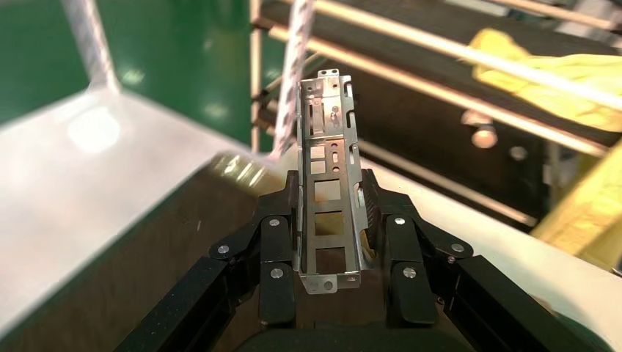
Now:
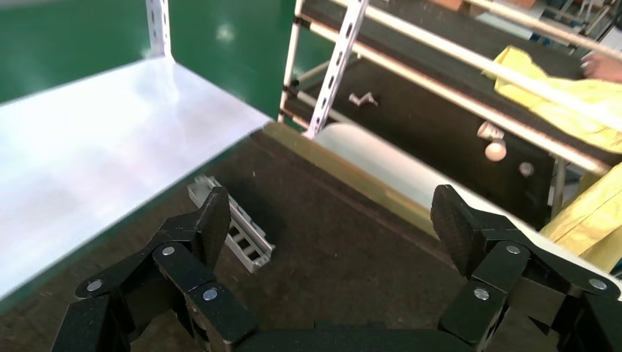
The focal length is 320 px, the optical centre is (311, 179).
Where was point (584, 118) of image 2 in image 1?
[575, 98]
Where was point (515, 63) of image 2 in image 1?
[493, 46]
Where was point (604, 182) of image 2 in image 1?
[605, 165]
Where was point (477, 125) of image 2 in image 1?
[460, 113]
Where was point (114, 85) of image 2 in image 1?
[46, 128]
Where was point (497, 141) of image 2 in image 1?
[485, 127]
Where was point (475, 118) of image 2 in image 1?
[458, 108]
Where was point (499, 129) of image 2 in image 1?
[485, 116]
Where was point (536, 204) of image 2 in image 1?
[533, 189]
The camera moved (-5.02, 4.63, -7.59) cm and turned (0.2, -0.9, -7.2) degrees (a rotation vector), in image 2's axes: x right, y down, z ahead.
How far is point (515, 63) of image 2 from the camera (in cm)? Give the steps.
Match in image 1: (493, 46)
Lens distortion: small
With the camera's turn undone = (493, 46) rotated by (-0.2, 0.9, 7.2) degrees = (515, 70)
Shift in y = 70 - 63 = 7 px, too small to triangulate
Depth by eye ~ 93.2 cm
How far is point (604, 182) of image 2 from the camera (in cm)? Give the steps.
Match in image 1: (605, 165)
Lens distortion: small
With the camera's turn undone = (605, 165) rotated by (-0.2, 0.9, 7.2) degrees = (614, 204)
Shift in y = 204 - 182 = 22 px
Pixels from centre = 204 - 179 = 25 px
Depth = (focal length * move down - pixels from centre * move ahead) / shift = (320 * 4.63 - 25 * (-7.59)) / 22 = (1481.6 - (-189.75)) / 22 = 1671.35 / 22 = 76.0 cm
